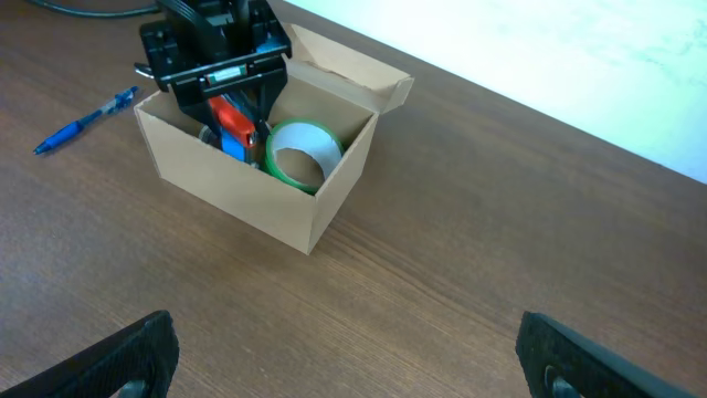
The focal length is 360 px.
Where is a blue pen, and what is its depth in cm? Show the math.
Position in the image: (82, 122)
Endpoints: (35, 153), (137, 91)
Size in pixels = √((137 − 35)² + (153 − 91)²) = 119 px
Physical size ≈ 13.8 cm
Distance from the camera = focal length × physical size / size in pixels = 360 × 13.8 / 119 = 41.7 cm
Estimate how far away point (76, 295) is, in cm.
31.6
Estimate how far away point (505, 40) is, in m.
0.567
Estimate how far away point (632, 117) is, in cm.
55.7
